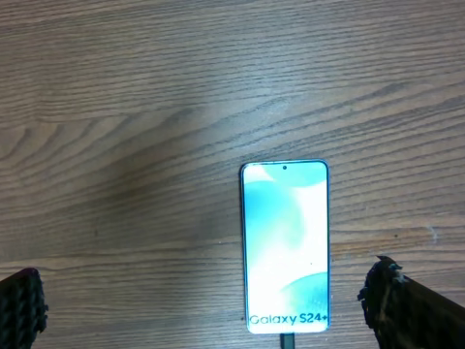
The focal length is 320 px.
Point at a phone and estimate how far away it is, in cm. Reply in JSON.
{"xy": [285, 185], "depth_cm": 27.2}
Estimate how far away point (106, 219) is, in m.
0.289
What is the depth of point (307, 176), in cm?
27.0
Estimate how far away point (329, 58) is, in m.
0.268
